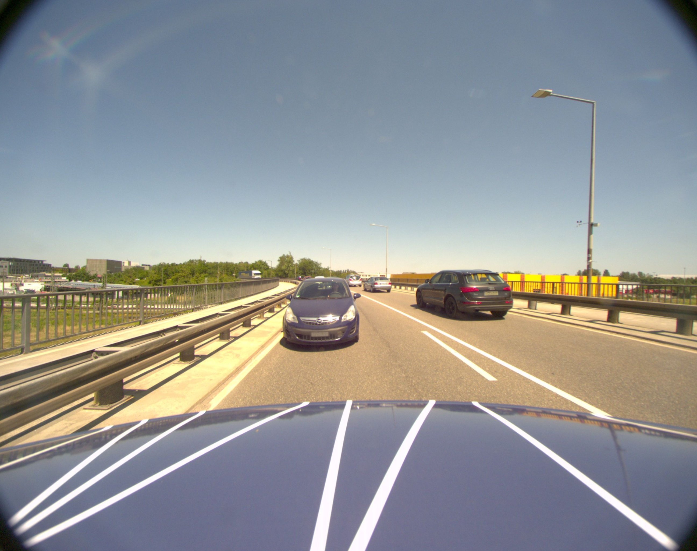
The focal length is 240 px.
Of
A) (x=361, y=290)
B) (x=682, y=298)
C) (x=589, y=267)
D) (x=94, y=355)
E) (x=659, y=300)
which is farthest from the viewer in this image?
(x=361, y=290)

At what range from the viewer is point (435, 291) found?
30.7 feet

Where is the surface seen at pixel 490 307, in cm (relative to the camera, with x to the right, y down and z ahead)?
(389, 81, 677)

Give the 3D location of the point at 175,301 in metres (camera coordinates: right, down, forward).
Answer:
(-5.60, 0.74, 7.84)

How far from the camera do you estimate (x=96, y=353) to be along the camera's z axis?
4709 mm

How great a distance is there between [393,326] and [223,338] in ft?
16.1

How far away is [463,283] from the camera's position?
7.69 meters

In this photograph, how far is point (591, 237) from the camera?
32.6ft

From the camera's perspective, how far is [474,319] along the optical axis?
23.0ft

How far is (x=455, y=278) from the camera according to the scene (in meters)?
8.52

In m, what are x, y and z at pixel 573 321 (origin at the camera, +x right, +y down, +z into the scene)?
(6.94, 1.33, 7.60)

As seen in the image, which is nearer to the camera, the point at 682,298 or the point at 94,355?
the point at 94,355

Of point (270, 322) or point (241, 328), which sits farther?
point (270, 322)

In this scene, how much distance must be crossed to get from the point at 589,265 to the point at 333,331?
1145cm

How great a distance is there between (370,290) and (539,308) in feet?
49.0

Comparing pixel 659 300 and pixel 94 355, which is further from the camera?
pixel 659 300

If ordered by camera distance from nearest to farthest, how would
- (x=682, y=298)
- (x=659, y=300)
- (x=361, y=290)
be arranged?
1. (x=682, y=298)
2. (x=659, y=300)
3. (x=361, y=290)

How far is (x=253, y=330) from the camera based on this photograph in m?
6.91

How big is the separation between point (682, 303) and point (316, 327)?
1053cm

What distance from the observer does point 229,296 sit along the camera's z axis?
11889 mm

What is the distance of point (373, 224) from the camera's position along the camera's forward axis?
34855mm

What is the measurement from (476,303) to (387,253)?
29067 millimetres

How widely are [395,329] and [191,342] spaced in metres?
5.31
